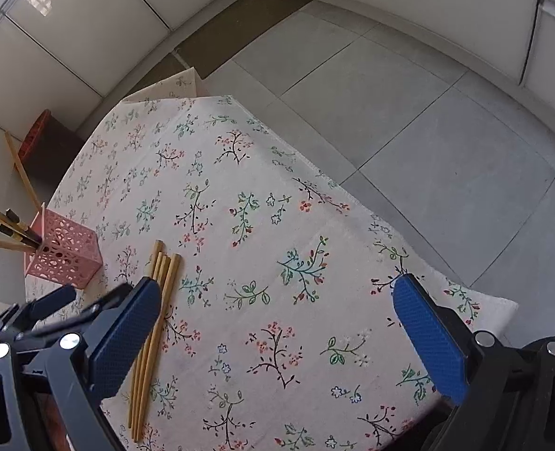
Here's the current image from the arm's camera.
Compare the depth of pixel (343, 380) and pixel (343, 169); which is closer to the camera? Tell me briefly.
Going with pixel (343, 380).
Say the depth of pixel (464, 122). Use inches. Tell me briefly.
Looks like 18.1 in.
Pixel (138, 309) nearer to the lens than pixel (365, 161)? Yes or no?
yes
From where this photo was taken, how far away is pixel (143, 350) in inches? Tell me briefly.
Estimated at 10.6 in.
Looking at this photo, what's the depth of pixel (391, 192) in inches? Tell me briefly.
Estimated at 19.3 in.
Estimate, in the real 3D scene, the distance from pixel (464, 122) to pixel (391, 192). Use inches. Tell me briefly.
Just about 8.7 in.
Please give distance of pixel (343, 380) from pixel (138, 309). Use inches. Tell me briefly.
Somewhere around 6.6 in.
